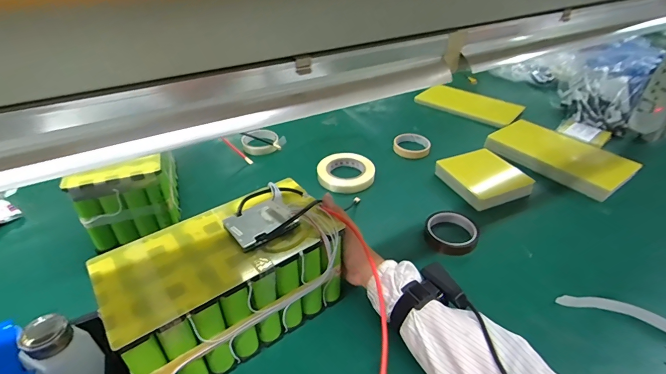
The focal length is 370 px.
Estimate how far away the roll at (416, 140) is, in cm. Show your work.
Edges: (392, 146), (431, 146)
Actual span ≈ 9.4 cm
Span in pixels = 431 - 392 = 39 px
Depth = focal length × actual span / span in pixels = 370 × 9.4 / 39 = 89.2 cm
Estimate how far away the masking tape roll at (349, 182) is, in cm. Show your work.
Edges: (316, 172), (375, 172)
Actual span ≈ 12.8 cm
Span in pixels = 375 - 316 = 59 px
Depth = focal length × actual span / span in pixels = 370 × 12.8 / 59 = 80.3 cm
